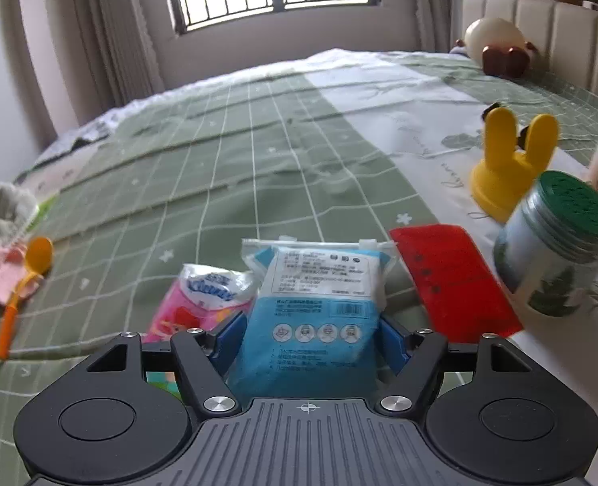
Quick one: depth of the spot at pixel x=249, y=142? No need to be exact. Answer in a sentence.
The distance from the camera to the spot at pixel x=249, y=142 comes out to 41cm.
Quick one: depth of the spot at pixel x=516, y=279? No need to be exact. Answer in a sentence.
The distance from the camera to the spot at pixel x=516, y=279 comes out to 15cm.
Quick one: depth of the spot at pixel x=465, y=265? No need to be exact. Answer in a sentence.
The distance from the camera to the spot at pixel x=465, y=265 comes out to 18cm.
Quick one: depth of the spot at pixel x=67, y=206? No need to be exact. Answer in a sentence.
The distance from the camera to the spot at pixel x=67, y=206 comes out to 37cm.
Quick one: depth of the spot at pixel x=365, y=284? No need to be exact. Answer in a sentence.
The distance from the camera to the spot at pixel x=365, y=284 comes out to 14cm.
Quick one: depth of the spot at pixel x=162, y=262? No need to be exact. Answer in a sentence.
The distance from the camera to the spot at pixel x=162, y=262 comes out to 23cm.
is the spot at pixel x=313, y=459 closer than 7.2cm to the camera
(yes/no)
Yes.
